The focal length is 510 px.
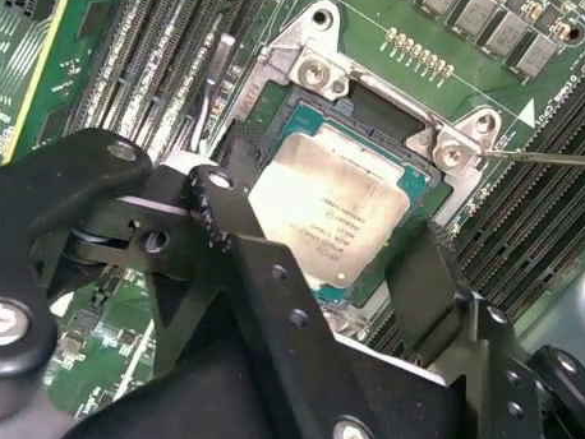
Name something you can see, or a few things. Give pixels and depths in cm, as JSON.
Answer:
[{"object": "cpu", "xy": [335, 209], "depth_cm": 15.3}]

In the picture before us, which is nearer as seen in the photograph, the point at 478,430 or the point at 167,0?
the point at 478,430

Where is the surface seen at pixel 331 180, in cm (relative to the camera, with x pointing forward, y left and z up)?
(14.9, -1.1, 1.1)

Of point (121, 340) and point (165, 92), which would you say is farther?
point (121, 340)

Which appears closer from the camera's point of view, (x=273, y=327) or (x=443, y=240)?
(x=273, y=327)

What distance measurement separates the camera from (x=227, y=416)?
6.6 centimetres

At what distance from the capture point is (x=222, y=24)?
137mm

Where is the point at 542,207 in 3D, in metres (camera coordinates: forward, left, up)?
(0.160, -0.080, 0.004)

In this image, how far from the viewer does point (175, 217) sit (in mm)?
104

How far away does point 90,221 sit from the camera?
3.80 inches

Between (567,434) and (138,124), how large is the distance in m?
0.13

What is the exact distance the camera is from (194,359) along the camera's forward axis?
74 millimetres

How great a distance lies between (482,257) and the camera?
168mm

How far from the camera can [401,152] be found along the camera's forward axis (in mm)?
149

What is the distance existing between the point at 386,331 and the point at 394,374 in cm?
9.6

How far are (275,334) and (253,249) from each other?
2.1 cm

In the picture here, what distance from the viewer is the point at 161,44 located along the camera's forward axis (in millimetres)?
138

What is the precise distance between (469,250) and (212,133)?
0.299 ft
